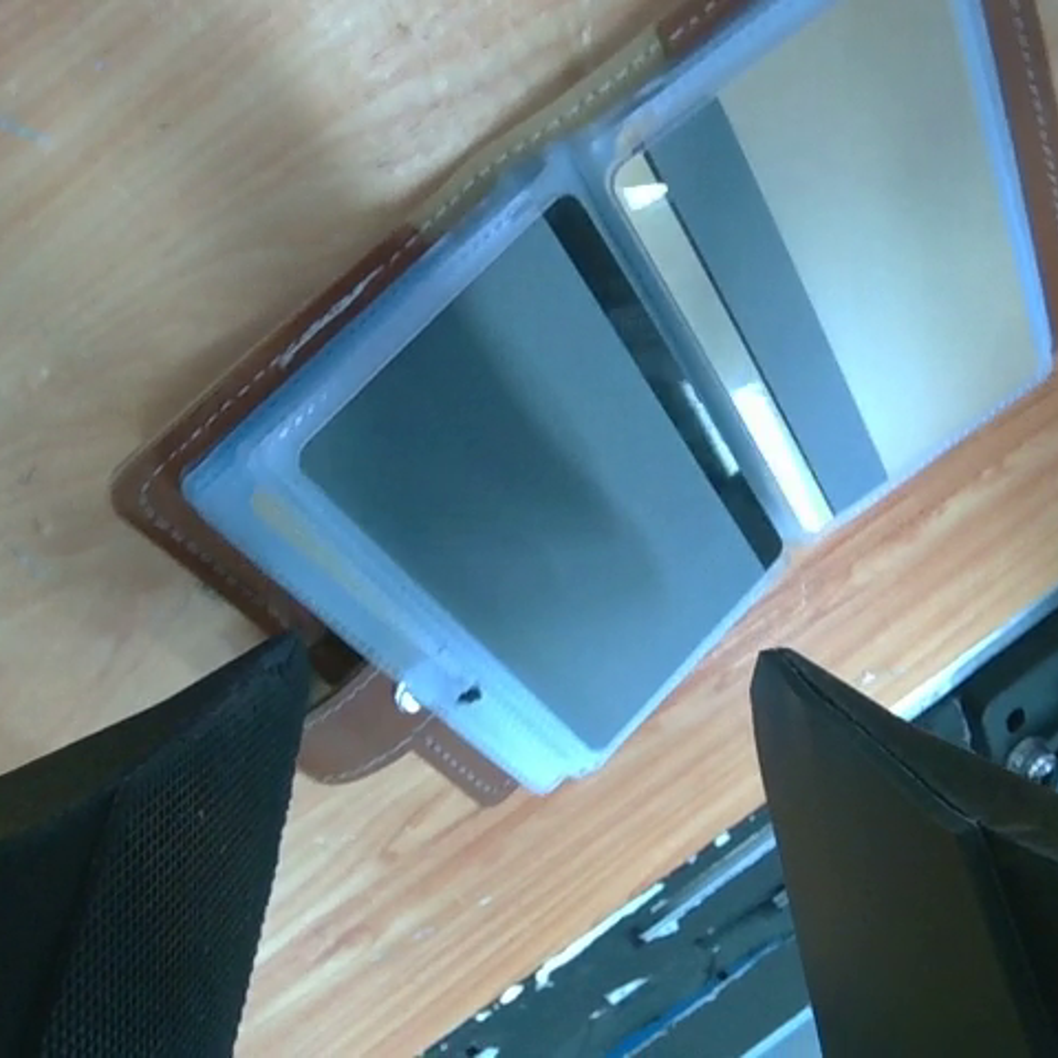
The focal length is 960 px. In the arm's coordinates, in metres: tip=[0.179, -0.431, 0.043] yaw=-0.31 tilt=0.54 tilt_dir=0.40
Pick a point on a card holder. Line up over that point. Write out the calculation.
Card holder: pixel (494, 483)
Going straight down, the gripper lands at: (509, 626)
Error right in the picture ≈ -0.001 m
Error up in the picture ≈ 0.026 m
Picture right, in the arm's axes = (cos(yaw), sin(yaw)) = (cos(-0.31), sin(-0.31)) = (0.952, -0.305)
Picture up, in the arm's axes = (-sin(yaw), cos(yaw)) = (0.305, 0.952)
Move = error right * picture right + error up * picture up = -0.001 * (0.952, -0.305) + 0.026 * (0.305, 0.952) = (0.007, 0.025) m
Target = tip + move = (0.179, -0.431) + (0.007, 0.025) = (0.186, -0.406) m
Distance to move = sqrt(0.007^2 + 0.025^2) = 0.026 m
Lined up already (within 0.02 m)? 0.026 >= 0.02, so no
